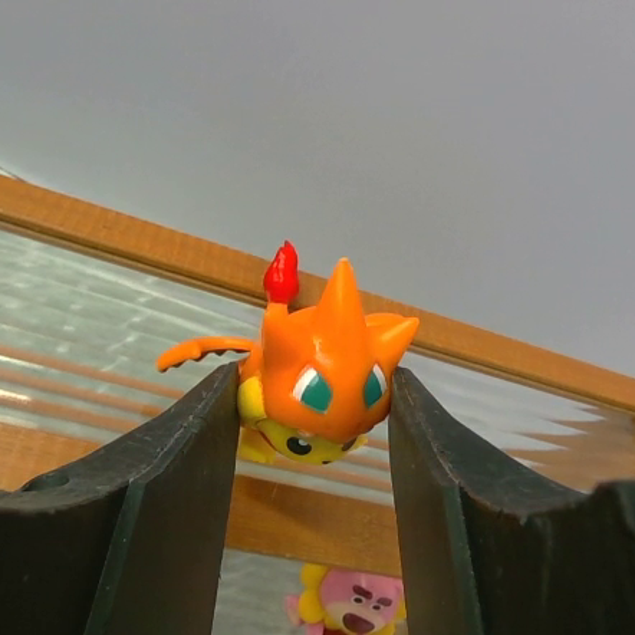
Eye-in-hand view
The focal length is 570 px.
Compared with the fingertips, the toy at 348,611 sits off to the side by 0.5 inches right.
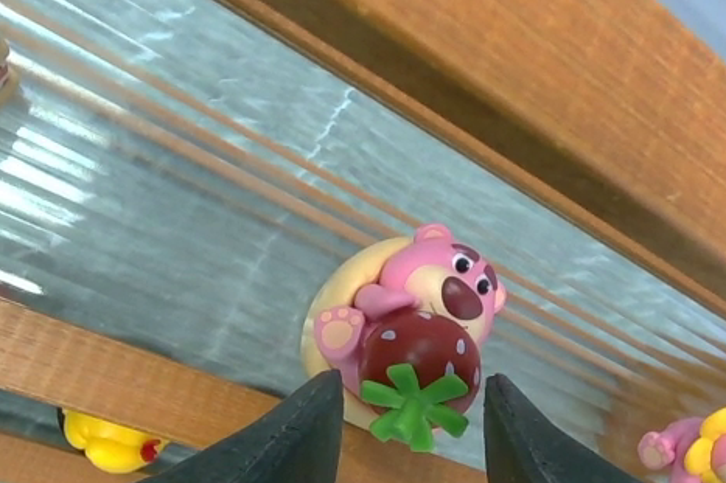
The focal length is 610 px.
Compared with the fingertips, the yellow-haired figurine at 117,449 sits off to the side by 4.3 inches left.
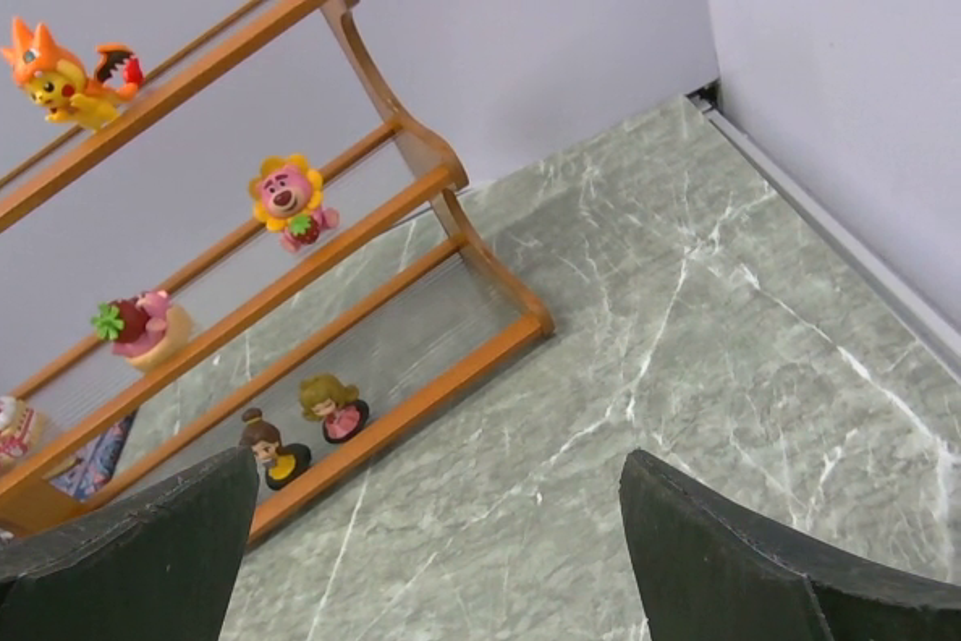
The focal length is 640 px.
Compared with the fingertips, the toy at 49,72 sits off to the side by 9.5 inches left.
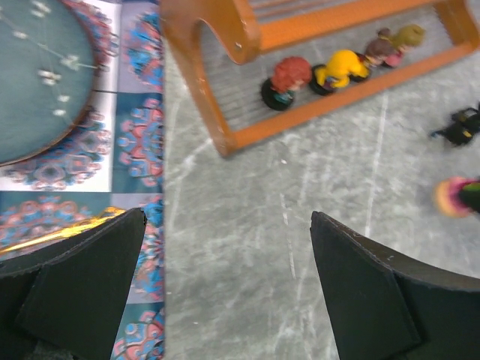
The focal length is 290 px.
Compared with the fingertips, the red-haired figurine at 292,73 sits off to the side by 2.4 inches right.
